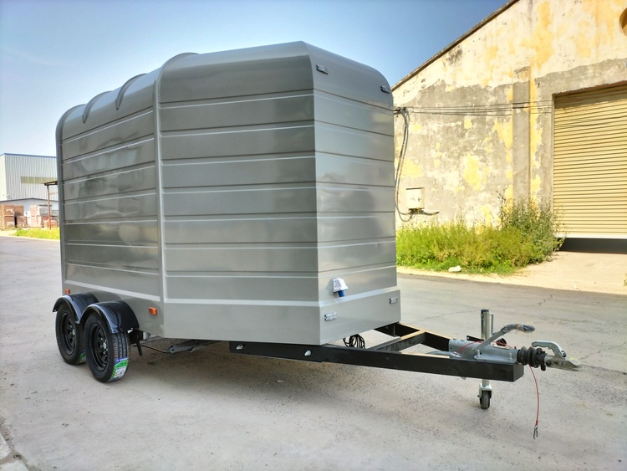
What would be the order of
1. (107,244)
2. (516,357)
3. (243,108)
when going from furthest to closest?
(107,244) > (243,108) > (516,357)

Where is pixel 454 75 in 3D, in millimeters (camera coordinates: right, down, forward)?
(4927, -5584, 17141)

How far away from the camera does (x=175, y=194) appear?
433 centimetres

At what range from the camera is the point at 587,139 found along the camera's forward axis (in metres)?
14.7

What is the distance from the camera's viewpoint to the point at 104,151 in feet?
17.1

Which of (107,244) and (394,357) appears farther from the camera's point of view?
(107,244)

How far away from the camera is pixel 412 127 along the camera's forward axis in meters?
18.3

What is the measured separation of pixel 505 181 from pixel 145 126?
1369cm

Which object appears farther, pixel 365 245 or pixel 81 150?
pixel 81 150

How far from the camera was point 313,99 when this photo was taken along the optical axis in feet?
12.7

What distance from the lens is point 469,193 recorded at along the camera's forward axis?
1666cm

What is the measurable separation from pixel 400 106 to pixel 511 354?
1650 cm

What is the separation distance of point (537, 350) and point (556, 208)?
13.4 meters

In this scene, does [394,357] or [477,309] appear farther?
[477,309]

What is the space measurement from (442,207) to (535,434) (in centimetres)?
1432

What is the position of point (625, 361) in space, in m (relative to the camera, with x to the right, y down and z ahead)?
(3.49, 1.41, 5.48)

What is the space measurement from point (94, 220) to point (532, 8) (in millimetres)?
15076

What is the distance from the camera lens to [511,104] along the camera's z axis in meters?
15.6

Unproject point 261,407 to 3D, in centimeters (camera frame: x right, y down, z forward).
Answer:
(-46, 151, 429)

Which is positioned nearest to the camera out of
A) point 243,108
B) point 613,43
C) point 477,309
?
point 243,108

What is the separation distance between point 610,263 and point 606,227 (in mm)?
2355

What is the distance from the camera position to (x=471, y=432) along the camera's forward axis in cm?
375

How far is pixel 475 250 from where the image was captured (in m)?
13.3
